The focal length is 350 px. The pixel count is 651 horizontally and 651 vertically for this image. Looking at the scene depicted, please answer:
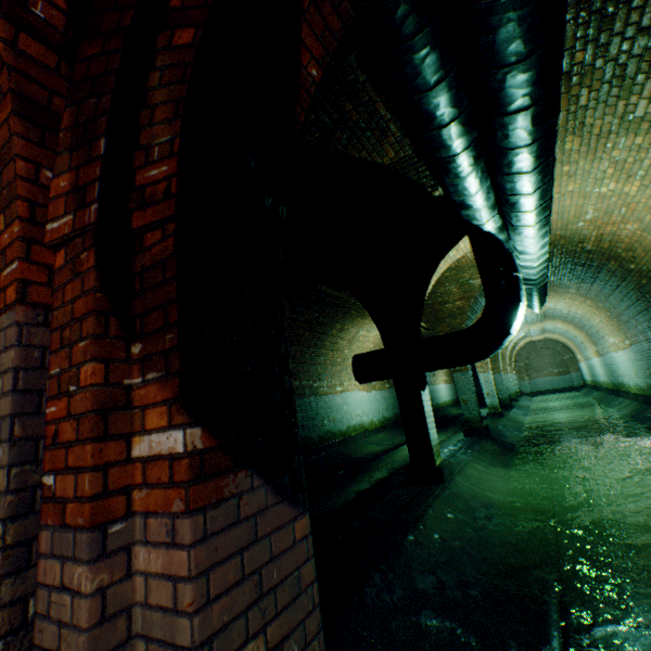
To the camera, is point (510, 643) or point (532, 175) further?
point (532, 175)

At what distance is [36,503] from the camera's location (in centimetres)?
139

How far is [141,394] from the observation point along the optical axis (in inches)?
54.2

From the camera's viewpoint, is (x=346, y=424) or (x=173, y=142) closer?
(x=173, y=142)

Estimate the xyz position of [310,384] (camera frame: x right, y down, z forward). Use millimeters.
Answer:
(-484, 2017, 11948)

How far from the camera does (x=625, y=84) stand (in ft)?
11.6

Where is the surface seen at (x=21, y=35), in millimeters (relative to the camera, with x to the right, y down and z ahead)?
(-1338, -1279, 1520)

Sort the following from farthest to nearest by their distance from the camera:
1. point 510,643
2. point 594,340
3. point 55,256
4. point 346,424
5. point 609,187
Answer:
point 594,340, point 346,424, point 609,187, point 510,643, point 55,256

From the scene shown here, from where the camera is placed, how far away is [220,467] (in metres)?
1.31

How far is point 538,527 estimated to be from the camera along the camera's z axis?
4137mm

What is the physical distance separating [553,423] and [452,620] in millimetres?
13391

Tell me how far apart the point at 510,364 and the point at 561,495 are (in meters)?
24.1

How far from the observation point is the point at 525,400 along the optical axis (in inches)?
927

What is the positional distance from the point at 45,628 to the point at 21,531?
0.34m

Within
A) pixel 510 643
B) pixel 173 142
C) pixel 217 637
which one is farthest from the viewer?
pixel 510 643

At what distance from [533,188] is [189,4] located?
12.3 feet

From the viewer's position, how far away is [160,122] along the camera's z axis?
4.93 feet

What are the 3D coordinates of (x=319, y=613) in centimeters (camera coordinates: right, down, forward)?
(-2, 127, 157)

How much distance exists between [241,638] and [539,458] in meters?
8.25

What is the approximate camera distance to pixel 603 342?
50.0 feet

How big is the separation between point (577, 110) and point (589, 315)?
13096 mm

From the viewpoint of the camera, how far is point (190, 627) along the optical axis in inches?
43.0

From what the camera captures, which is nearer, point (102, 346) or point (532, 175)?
point (102, 346)
